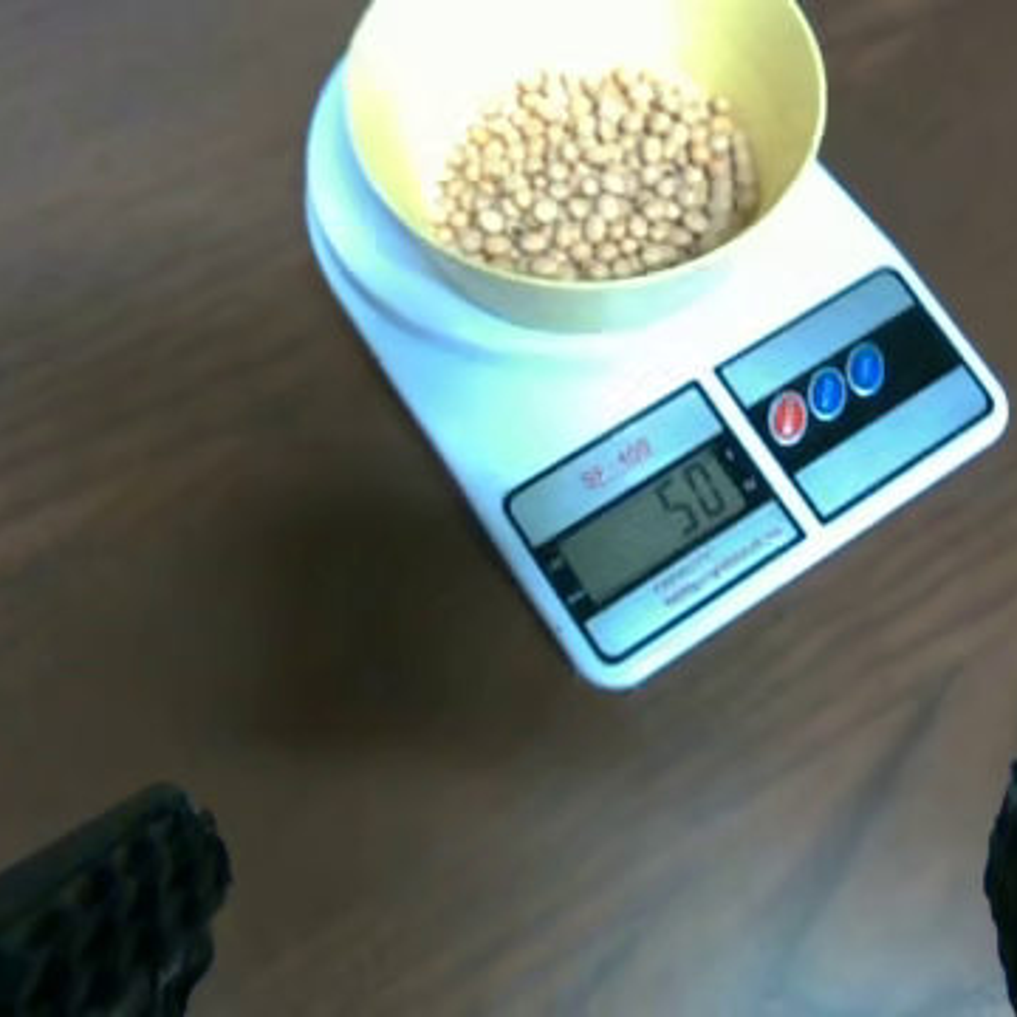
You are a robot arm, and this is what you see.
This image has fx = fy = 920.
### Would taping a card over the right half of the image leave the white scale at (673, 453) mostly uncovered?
No.

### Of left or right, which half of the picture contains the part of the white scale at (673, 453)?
Right.

